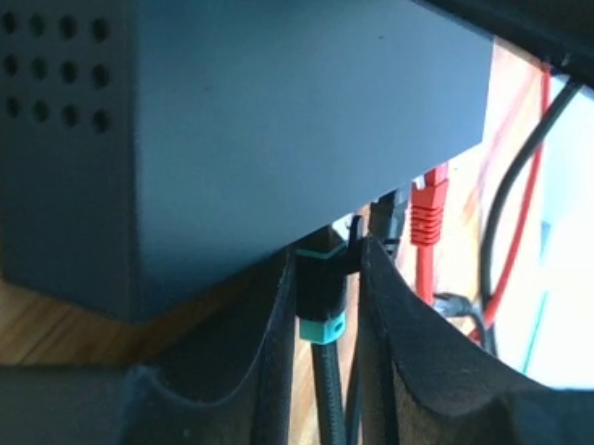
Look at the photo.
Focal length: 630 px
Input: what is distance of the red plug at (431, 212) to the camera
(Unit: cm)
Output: 20.8 cm, roughly.
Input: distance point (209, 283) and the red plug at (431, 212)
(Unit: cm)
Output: It's about 13.3 cm.
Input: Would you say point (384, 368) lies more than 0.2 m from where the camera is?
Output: No
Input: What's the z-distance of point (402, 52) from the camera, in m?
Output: The depth is 0.131 m.
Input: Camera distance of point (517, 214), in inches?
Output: Estimated at 16.8 in.
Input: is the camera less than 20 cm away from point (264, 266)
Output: Yes
